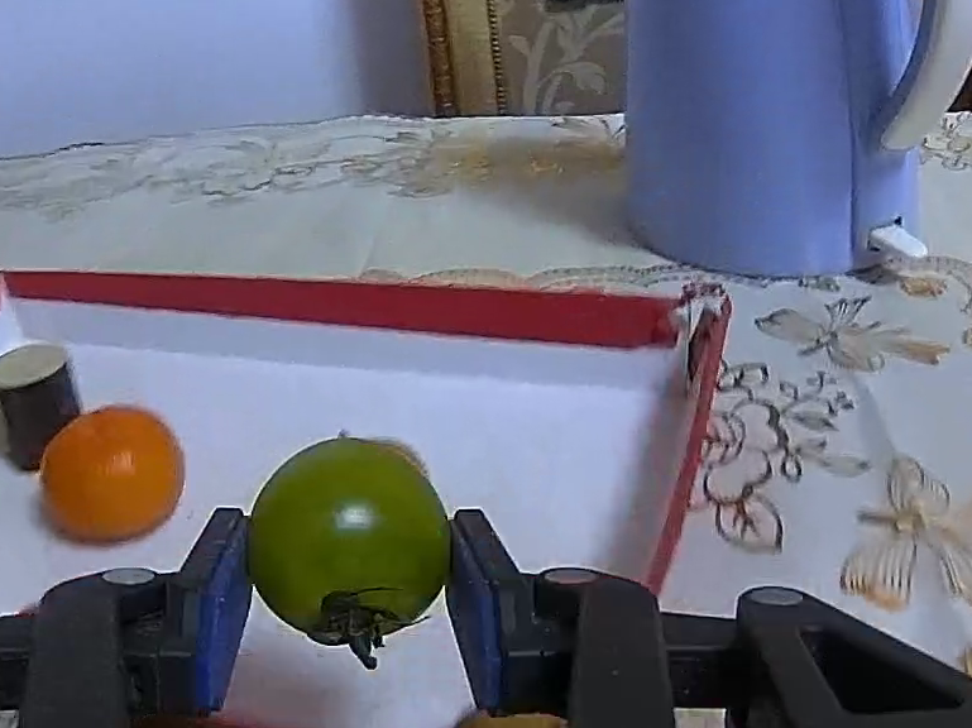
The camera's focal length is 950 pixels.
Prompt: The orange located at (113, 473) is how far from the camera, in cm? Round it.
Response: 27 cm

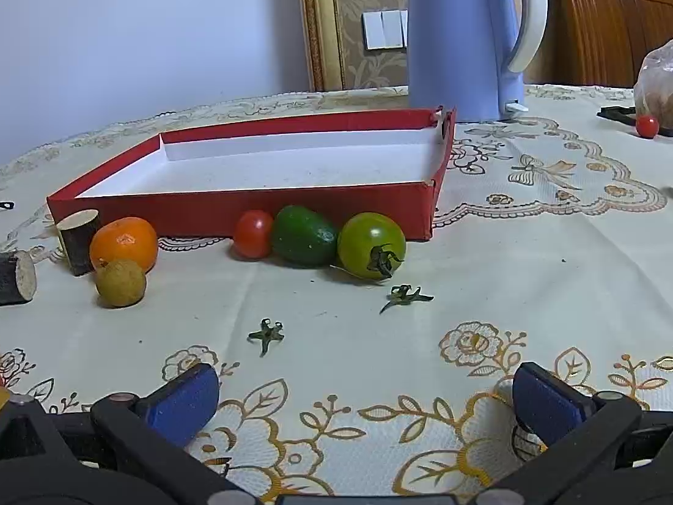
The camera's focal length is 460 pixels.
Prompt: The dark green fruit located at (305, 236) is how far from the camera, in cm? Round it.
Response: 24 cm

